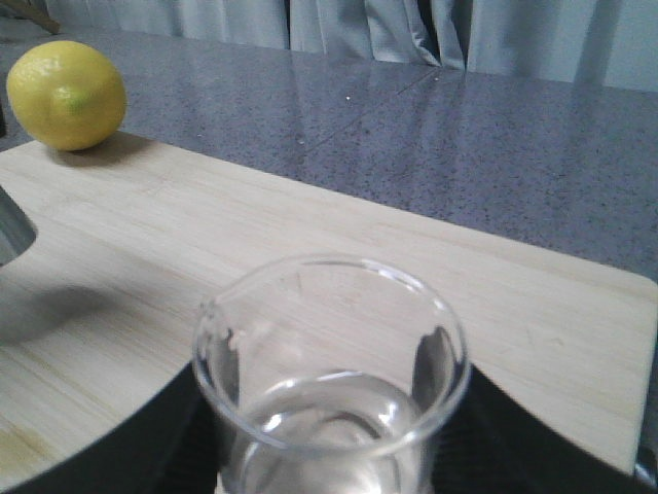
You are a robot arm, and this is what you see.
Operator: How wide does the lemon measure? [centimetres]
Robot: ~6.3 centimeters
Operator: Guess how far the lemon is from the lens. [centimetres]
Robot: ~28.4 centimeters
